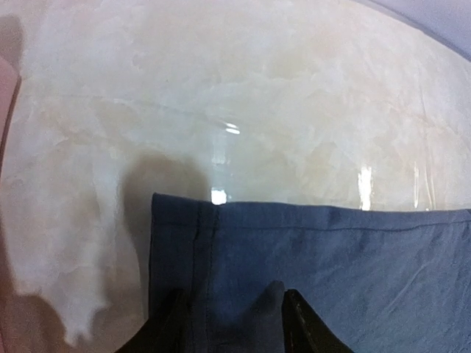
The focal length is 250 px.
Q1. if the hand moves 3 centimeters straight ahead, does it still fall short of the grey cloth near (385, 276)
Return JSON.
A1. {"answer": false}

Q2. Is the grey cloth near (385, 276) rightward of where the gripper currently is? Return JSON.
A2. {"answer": true}

